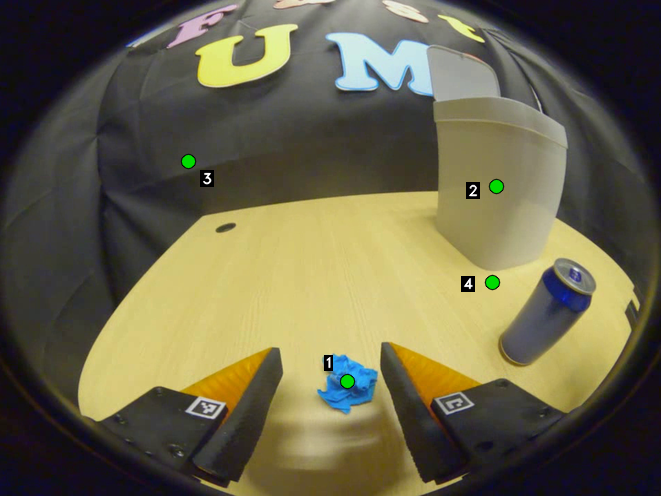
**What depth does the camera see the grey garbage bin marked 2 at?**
25.1 centimeters.

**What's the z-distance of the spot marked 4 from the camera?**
28.1 centimeters.

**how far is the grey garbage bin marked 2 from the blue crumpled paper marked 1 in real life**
34.6 centimeters.

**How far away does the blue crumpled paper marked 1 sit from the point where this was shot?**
15.5 centimeters.

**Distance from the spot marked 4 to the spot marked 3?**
85.7 centimeters.

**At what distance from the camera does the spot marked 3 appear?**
55.8 centimeters.

